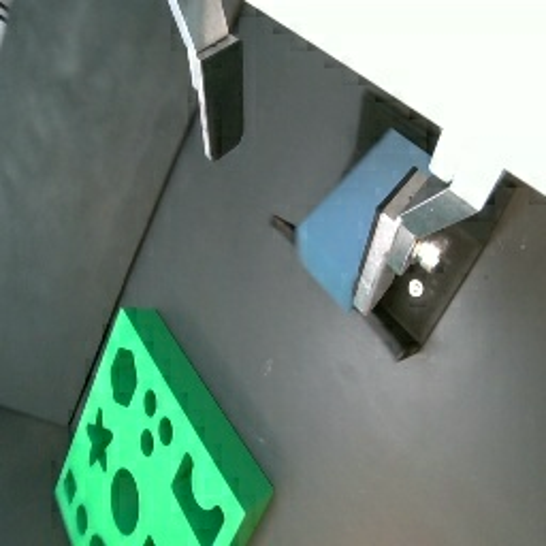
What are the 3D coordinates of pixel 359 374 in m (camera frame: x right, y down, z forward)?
(0.080, 0.064, 0.288)

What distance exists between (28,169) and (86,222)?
7.8 cm

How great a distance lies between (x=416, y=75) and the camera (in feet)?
0.228

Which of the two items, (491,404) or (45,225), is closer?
(491,404)

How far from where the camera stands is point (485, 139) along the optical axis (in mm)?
65

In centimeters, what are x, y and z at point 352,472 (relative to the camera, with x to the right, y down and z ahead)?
(7.4, 12.7, 28.5)

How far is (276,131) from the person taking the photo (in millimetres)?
353

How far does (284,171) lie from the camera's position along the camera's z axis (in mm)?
344

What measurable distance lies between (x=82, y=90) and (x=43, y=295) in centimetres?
21.7

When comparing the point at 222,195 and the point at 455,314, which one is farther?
the point at 222,195

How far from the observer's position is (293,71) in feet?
1.139

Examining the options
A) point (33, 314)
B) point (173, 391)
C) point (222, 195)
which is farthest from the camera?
point (33, 314)

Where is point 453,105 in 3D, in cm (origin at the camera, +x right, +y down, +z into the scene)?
(3.8, -2.6, 6.7)

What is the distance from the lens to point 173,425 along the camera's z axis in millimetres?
335

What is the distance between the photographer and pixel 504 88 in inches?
2.32

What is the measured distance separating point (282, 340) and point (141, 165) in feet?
0.823

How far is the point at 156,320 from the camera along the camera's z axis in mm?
417

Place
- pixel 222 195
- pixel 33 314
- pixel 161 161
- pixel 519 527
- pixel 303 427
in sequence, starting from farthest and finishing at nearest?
1. pixel 33 314
2. pixel 161 161
3. pixel 222 195
4. pixel 303 427
5. pixel 519 527

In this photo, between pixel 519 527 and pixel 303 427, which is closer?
pixel 519 527

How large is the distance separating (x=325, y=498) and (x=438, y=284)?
0.170 meters

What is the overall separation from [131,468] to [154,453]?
0.042 meters

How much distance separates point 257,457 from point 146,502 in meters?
0.124

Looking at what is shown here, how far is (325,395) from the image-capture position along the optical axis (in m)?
0.304
